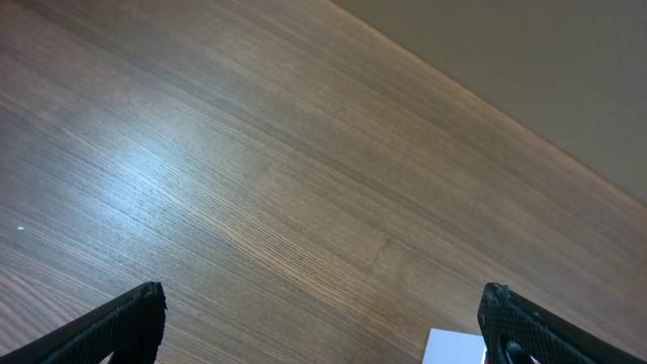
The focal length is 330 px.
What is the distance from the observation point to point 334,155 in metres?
0.42

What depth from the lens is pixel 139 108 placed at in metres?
0.37

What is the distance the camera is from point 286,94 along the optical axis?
0.43 meters

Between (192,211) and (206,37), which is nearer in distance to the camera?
(192,211)

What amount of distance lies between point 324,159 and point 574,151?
1.343 feet

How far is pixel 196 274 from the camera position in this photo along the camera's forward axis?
330 mm

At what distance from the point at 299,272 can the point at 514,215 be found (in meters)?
0.31

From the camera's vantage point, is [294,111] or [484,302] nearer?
[484,302]

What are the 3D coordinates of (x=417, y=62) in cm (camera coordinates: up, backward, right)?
(18.8, -51.0, 14.4)

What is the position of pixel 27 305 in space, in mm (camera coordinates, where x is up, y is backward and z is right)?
(-109, -288, -263)

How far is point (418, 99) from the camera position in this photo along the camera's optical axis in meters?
0.48

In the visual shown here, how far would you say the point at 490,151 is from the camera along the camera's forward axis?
484 millimetres

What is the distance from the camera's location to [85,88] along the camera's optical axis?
0.37 meters

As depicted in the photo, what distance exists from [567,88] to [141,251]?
560 millimetres

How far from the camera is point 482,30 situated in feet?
1.42

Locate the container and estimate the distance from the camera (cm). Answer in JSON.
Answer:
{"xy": [452, 347], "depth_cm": 32.0}

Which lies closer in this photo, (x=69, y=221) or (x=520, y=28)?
(x=69, y=221)

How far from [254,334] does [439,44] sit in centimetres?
45.5
